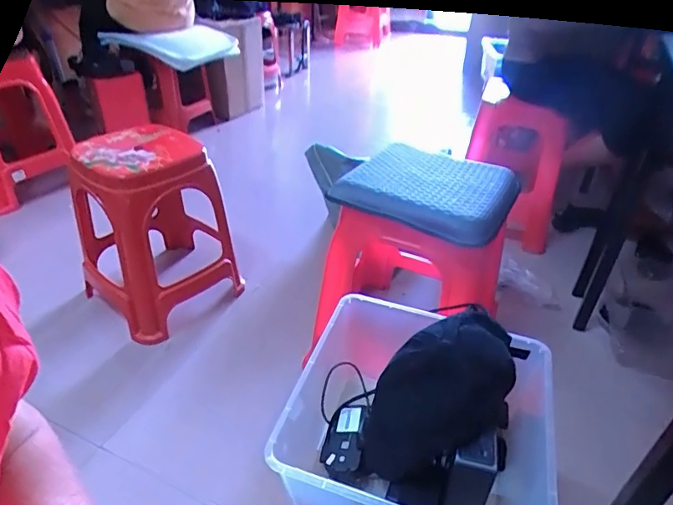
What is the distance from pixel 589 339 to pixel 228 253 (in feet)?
3.379

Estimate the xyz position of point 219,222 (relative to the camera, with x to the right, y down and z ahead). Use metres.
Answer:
(-0.315, -0.080, 1.301)

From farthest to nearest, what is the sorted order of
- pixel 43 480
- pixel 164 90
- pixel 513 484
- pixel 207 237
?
pixel 164 90 > pixel 207 237 > pixel 513 484 > pixel 43 480

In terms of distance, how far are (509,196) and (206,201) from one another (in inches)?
29.32

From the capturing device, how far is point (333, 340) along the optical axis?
72.8 cm

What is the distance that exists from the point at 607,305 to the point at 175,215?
1400 mm

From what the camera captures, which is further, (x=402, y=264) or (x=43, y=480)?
(x=402, y=264)

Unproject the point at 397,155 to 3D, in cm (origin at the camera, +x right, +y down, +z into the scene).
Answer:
(13.4, -21.3, 106.6)

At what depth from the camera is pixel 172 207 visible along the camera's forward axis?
1.512 m

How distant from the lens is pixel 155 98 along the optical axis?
8.082ft

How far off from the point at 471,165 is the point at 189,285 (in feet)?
2.473

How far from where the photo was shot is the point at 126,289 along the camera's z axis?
117.3 centimetres

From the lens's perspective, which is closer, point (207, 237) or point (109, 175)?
point (109, 175)

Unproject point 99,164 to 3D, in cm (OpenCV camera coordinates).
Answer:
(-52.5, -19.5, 106.9)

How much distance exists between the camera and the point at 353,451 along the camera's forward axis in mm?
624

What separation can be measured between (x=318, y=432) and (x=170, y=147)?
852mm

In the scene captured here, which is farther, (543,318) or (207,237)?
(207,237)

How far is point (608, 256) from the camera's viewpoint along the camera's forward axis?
1.207 metres

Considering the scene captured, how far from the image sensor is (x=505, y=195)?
0.980 metres

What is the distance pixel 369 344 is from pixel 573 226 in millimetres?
1410

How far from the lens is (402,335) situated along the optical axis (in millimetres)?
719

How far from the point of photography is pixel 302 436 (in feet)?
2.189

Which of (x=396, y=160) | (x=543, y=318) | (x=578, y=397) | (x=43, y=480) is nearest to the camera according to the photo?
(x=43, y=480)
